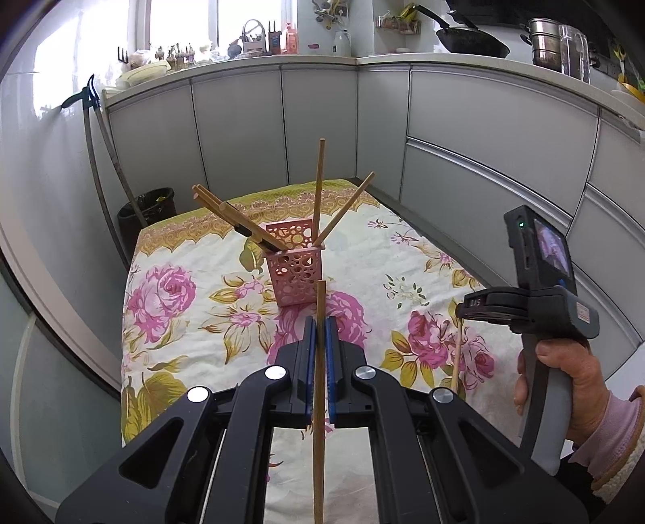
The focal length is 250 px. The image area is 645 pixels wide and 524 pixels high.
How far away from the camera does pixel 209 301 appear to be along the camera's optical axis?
1.188ft

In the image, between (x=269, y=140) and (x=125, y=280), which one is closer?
(x=125, y=280)

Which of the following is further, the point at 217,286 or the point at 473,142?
the point at 473,142

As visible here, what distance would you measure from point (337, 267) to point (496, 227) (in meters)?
0.613

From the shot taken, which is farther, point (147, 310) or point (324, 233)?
point (147, 310)

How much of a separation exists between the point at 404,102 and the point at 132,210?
4.041 ft

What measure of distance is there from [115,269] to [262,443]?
91.8 cm

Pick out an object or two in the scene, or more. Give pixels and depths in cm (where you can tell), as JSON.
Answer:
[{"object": "dark bin", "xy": [151, 210], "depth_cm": 71.3}, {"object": "floral cloth", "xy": [194, 315], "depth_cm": 34.0}, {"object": "pan", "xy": [472, 40]}, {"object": "pink perforated holder", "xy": [293, 268], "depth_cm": 31.5}]

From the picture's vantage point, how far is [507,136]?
51.1 centimetres

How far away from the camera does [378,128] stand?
41.21 inches

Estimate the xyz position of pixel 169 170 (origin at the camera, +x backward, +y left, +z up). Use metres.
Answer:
(-0.911, 0.689, 0.421)

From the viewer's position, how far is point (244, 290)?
384mm

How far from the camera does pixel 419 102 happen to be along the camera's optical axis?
76.9 cm

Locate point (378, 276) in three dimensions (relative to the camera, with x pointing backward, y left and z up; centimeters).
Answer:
(-40.3, -9.2, -2.1)

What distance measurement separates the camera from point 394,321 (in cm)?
33.0

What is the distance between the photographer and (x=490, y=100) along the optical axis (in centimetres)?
50.3

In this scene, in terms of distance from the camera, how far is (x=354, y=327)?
32.7cm

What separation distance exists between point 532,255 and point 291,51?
1799 mm
